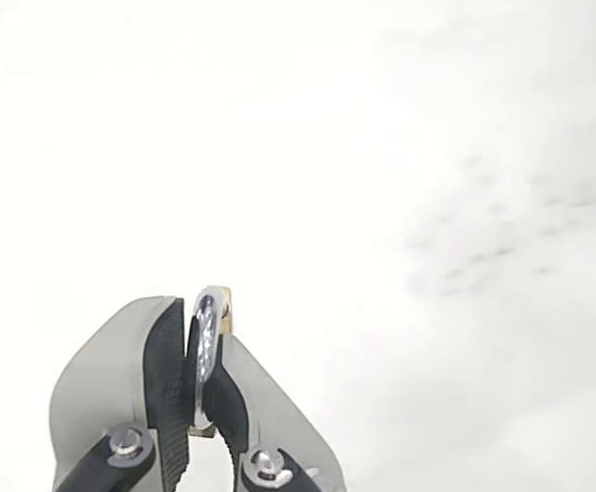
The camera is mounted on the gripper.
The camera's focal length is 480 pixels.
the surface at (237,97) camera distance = 11.1 in
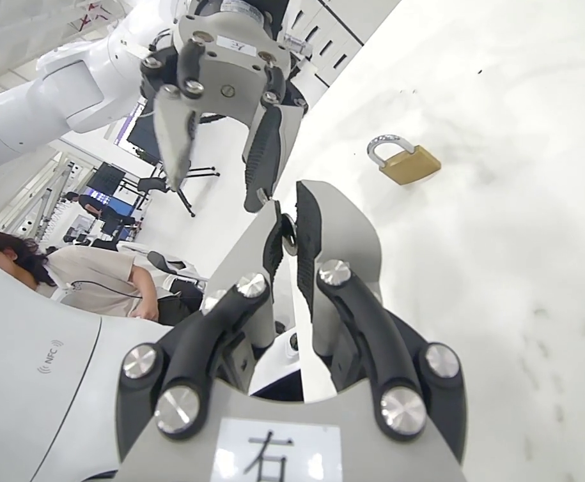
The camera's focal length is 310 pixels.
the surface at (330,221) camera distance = 4.0 in
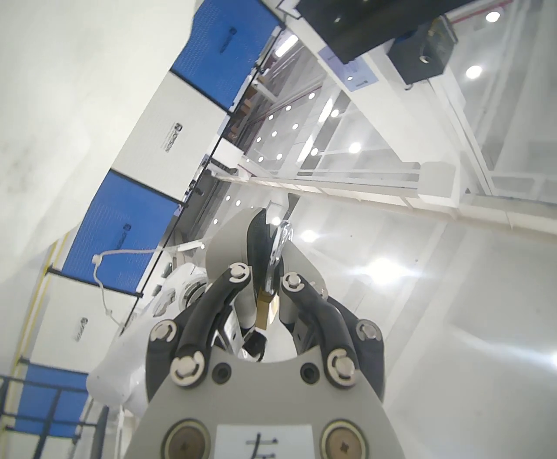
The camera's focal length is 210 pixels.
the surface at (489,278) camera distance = 179.7 in
